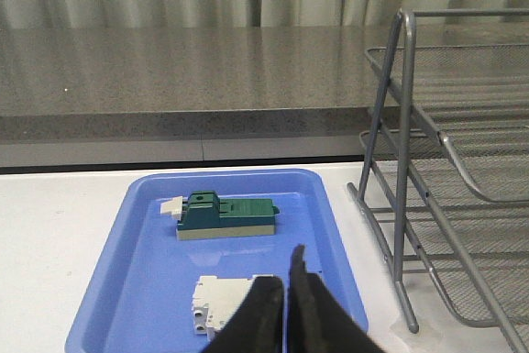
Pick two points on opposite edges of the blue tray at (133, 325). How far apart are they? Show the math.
Real size ≈ 26.4 cm
Edge pixels: (89, 284), (338, 237)
Size in the image = √((338 − 89)² + (284 − 237)²) = 253 px
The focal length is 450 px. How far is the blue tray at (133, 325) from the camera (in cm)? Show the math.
Depth = focal length × real size ÷ size in the image = 450 × 26.4 ÷ 253 = 47.0 cm
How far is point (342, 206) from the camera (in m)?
0.621
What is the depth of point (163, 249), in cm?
53.3
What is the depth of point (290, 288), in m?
0.115
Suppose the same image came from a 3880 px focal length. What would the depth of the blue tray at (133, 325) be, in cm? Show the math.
Depth = focal length × real size ÷ size in the image = 3880 × 26.4 ÷ 253 = 404.9 cm
